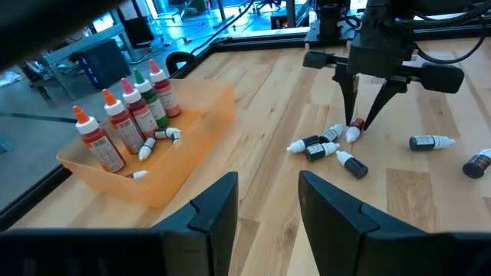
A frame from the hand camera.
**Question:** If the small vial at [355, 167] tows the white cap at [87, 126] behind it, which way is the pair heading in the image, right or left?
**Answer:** right

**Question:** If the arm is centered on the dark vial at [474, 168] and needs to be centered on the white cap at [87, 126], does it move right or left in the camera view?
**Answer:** left

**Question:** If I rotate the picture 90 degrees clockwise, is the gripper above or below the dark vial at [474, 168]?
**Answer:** above

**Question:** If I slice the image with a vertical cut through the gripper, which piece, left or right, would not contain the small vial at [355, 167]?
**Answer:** left

